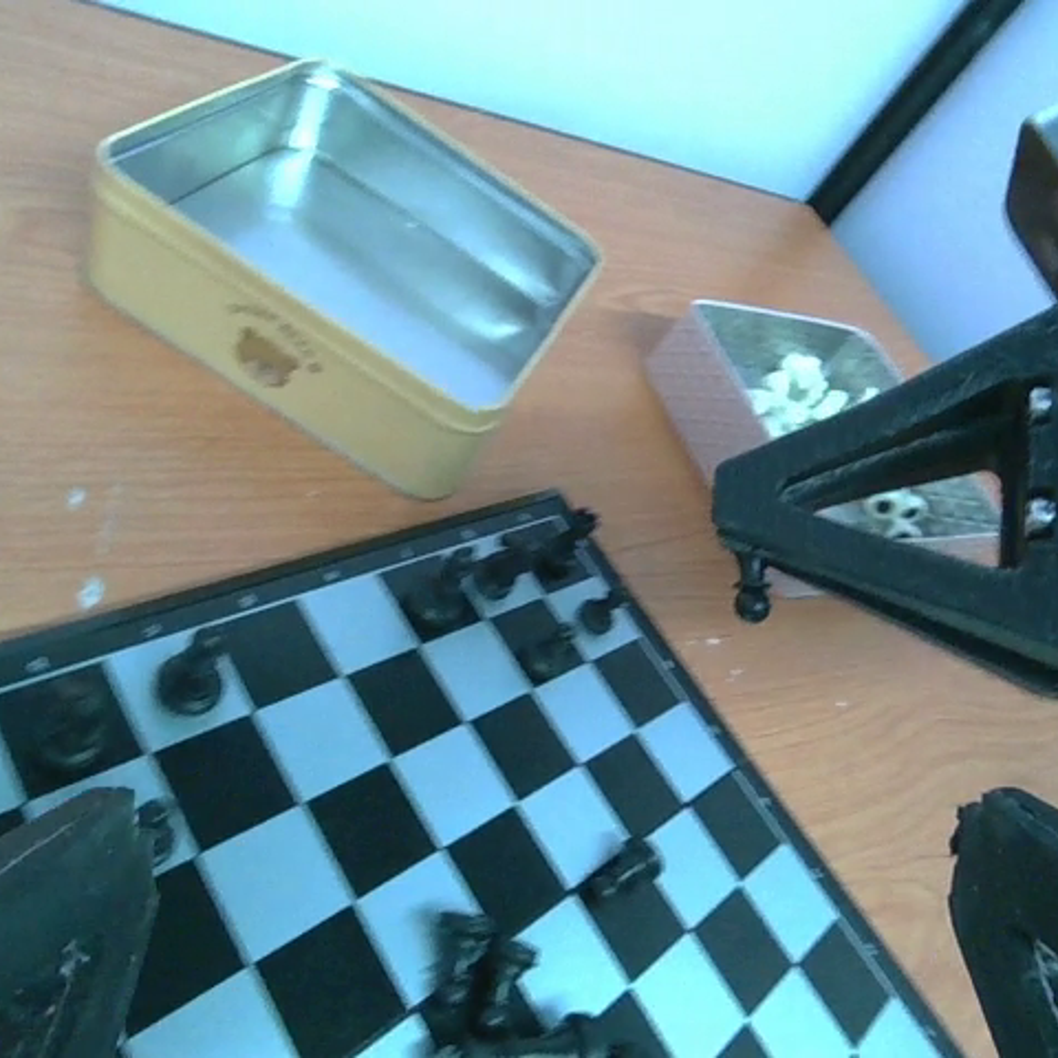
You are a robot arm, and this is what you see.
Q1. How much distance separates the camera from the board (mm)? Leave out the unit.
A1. 266

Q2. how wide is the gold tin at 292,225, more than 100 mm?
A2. yes

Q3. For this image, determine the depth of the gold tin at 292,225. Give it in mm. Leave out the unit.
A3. 434

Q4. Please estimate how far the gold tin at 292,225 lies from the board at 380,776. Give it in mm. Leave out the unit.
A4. 295

